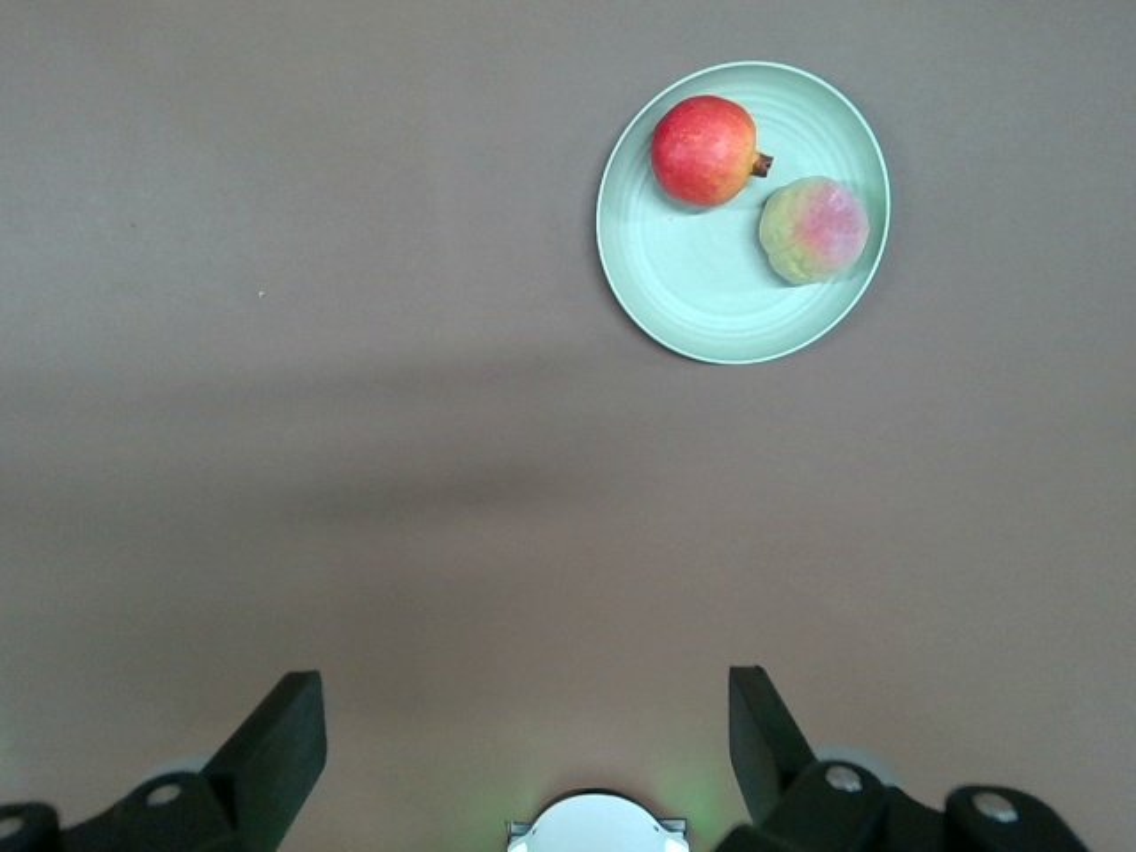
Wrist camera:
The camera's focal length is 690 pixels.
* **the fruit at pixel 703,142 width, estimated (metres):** 0.076
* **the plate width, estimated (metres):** 0.228
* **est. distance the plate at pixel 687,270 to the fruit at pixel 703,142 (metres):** 0.111
